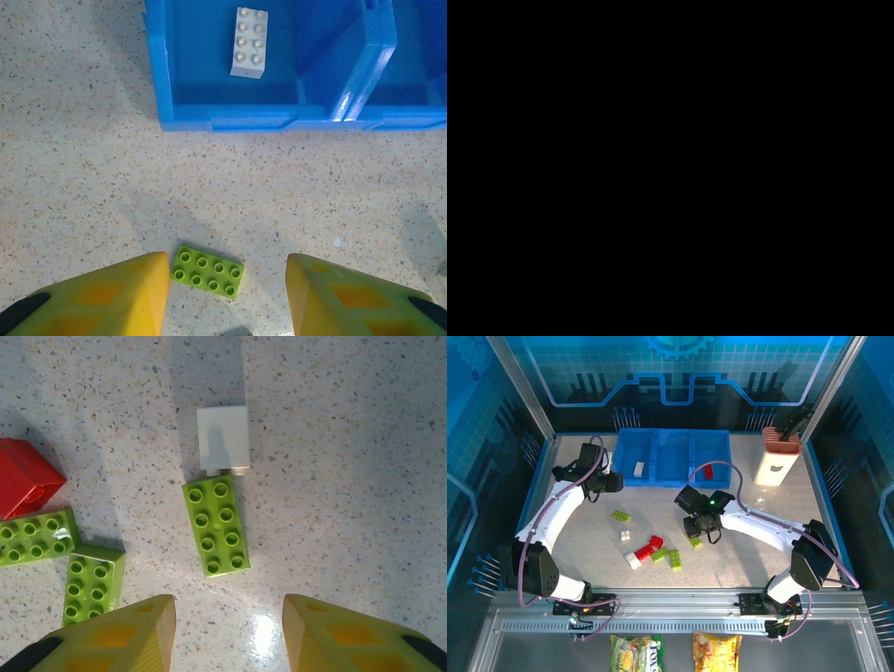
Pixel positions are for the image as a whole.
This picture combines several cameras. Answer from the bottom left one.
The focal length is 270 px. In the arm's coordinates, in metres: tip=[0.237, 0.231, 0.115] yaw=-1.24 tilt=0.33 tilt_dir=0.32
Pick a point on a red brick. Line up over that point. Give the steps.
Red brick: at (25, 487)
Spot straight below the gripper: (227, 544)
Error right in the picture ≈ -0.119 m
Error up in the picture ≈ 0.039 m
Picture right, in the arm's axes = (cos(yaw), sin(yaw)) = (cos(-1.24), sin(-1.24)) = (0.325, -0.946)
Picture up, in the arm's axes = (-sin(yaw), cos(yaw)) = (0.946, 0.325)
Move = error right * picture right + error up * picture up = -0.119 * (0.325, -0.946) + 0.039 * (0.946, 0.325) = (-0.002, 0.125) m
Goal = tip + move = (0.237, 0.231) + (-0.002, 0.125) = (0.235, 0.356) m
Length of the move = sqrt((-0.002)^2 + 0.125^2) = 0.125 m
Lined up before moving (within 0.02 m)? 0.125 >= 0.02, so no
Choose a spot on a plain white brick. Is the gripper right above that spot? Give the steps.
Plain white brick: at (223, 438)
Spot straight below the gripper: (227, 544)
Error right in the picture ≈ -0.001 m
Error up in the picture ≈ 0.067 m
Picture right, in the arm's axes = (cos(yaw), sin(yaw)) = (cos(-1.24), sin(-1.24)) = (0.325, -0.946)
Picture up, in the arm's axes = (-sin(yaw), cos(yaw)) = (0.946, 0.325)
Move = error right * picture right + error up * picture up = -0.001 * (0.325, -0.946) + 0.067 * (0.946, 0.325) = (0.063, 0.023) m
Goal = tip + move = (0.237, 0.231) + (0.063, 0.023) = (0.300, 0.254) m
Length of the move = sqrt(0.063^2 + 0.023^2) = 0.067 m
Lined up (within 0.02 m)? 0.067 >= 0.02, so no
